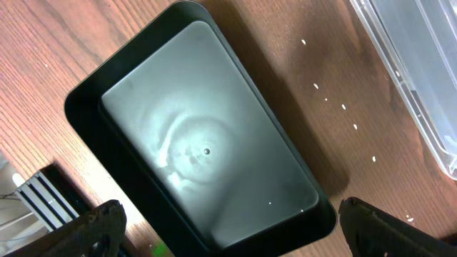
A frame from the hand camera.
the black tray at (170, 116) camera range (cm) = 27.0
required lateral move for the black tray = left
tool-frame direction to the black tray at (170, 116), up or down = down
